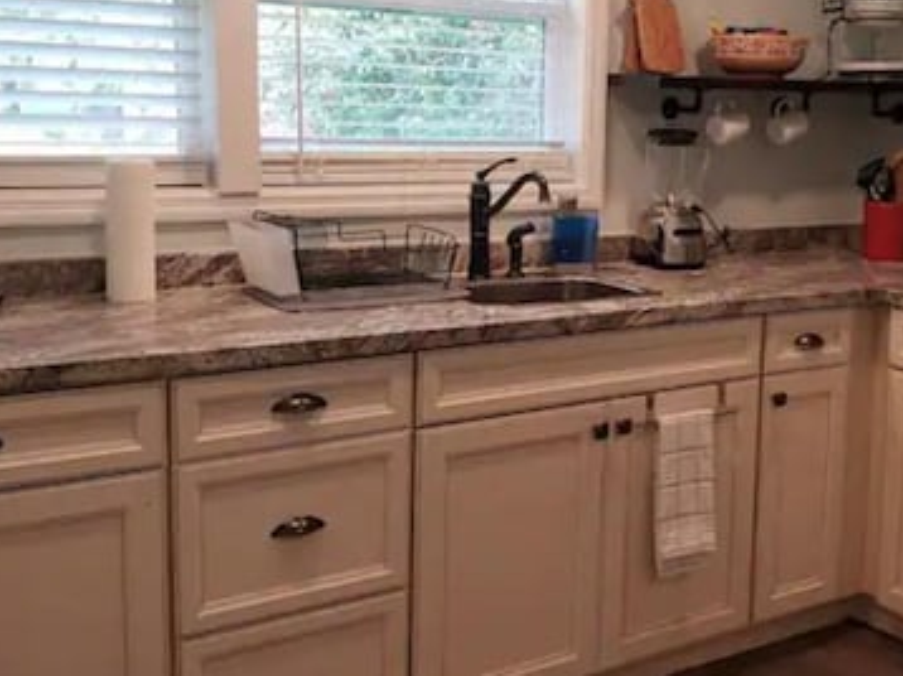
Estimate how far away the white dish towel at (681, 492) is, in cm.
281.4
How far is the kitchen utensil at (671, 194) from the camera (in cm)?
335.9
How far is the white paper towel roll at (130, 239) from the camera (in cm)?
252.5
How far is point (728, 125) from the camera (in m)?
3.426
